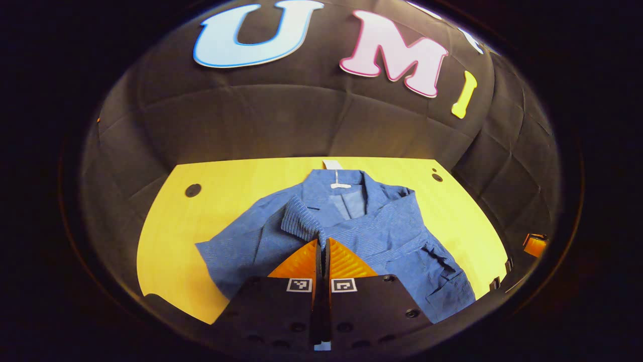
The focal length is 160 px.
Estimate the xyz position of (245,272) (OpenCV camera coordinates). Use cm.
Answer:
(-11.9, 15.8, 20.1)

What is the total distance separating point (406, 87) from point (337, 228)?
51.6 centimetres

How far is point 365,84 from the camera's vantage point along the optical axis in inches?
14.35

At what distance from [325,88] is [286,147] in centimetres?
24.4

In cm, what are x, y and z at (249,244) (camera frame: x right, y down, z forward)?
(-12.1, 11.6, 24.2)

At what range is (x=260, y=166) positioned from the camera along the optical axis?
49.0cm

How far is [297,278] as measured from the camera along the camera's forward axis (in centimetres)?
7.6

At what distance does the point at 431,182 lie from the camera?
1.679ft

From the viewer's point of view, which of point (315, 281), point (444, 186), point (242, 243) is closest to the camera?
point (315, 281)

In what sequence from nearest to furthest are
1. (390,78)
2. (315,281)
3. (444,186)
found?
(315,281) < (390,78) < (444,186)

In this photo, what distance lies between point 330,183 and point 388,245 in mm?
234

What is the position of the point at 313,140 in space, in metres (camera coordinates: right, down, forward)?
(-0.022, -0.164, 0.498)

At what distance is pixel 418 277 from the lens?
9.24 inches

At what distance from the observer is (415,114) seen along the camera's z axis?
1.488 ft

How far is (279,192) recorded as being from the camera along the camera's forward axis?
1.267ft

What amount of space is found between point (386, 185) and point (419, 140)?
1.042 ft

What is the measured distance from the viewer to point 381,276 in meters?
0.073

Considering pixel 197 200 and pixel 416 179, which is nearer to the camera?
pixel 197 200

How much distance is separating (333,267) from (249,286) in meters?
0.055

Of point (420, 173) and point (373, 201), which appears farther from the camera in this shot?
point (420, 173)

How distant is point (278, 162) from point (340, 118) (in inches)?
10.10

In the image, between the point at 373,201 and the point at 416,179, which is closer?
the point at 373,201

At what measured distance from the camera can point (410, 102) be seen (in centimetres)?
41.6
